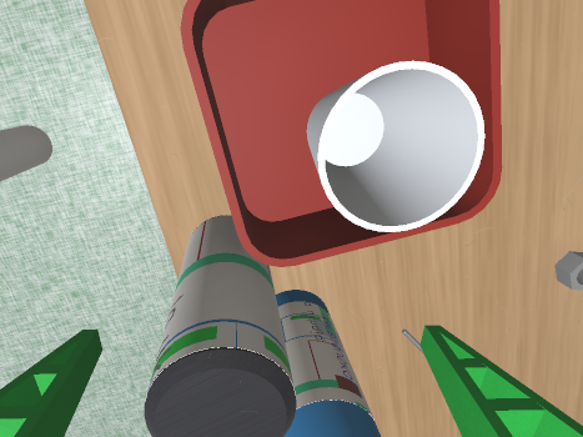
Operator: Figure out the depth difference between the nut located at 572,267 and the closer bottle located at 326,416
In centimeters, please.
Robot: 11.5
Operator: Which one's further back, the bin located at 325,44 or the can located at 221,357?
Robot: bin
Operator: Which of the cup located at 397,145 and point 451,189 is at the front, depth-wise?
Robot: point 451,189
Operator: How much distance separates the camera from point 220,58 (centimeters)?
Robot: 20.0
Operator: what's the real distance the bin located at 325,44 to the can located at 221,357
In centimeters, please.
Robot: 17.8
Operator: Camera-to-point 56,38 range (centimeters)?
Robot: 69.1
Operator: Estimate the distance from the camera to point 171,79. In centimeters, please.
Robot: 20.3
